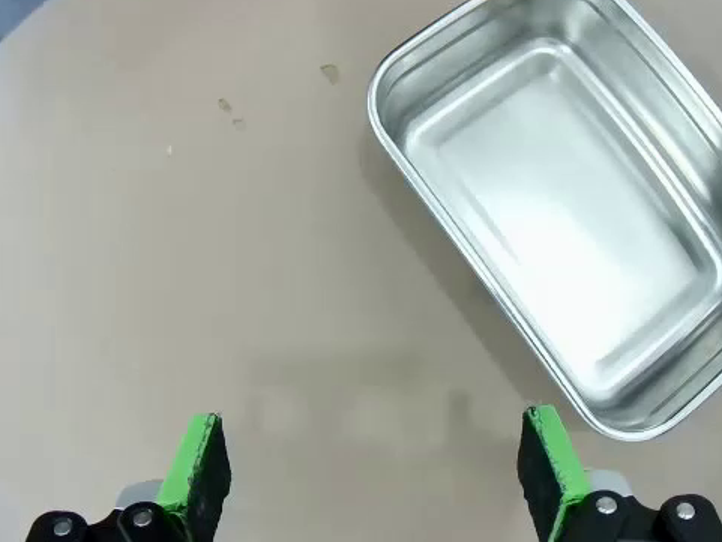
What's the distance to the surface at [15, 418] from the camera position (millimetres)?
271 mm.
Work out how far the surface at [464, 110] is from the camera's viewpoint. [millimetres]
254 mm.
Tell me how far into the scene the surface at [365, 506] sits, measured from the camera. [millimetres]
241 mm.
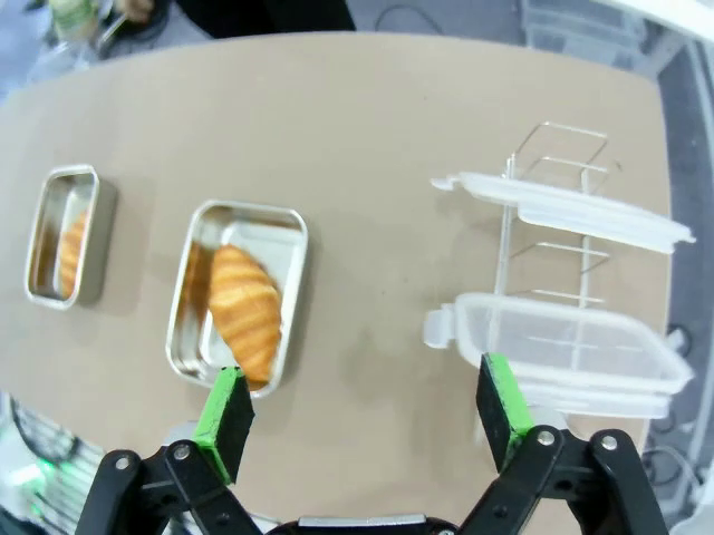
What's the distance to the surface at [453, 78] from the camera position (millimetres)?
423 mm.
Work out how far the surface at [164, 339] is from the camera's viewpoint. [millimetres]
445 mm.
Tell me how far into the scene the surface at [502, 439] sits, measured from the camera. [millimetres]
103 mm.
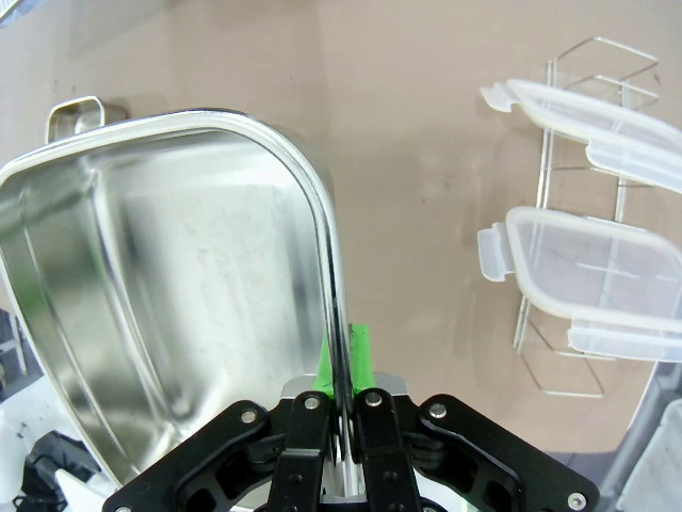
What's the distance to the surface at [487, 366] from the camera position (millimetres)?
397 mm.
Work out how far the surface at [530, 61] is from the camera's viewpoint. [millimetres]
315 mm.
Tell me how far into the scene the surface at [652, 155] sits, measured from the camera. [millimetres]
177 mm.
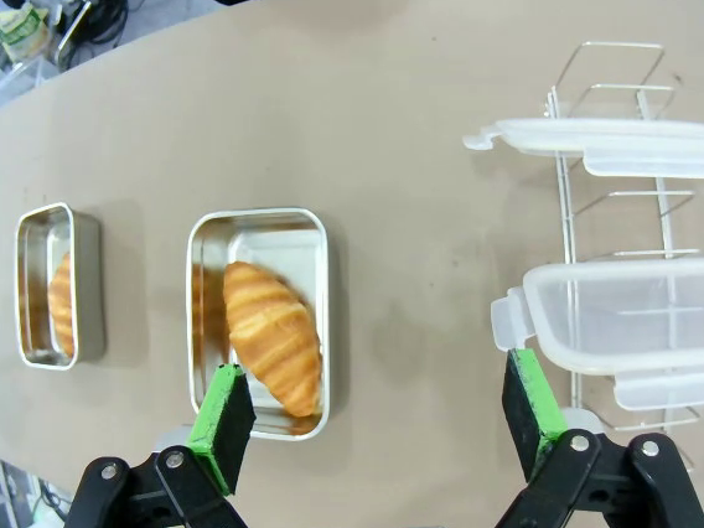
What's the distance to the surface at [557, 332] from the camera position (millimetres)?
225 mm.
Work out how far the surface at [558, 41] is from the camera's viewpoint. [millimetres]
348 mm.
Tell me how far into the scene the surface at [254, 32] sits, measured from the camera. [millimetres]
429 mm.
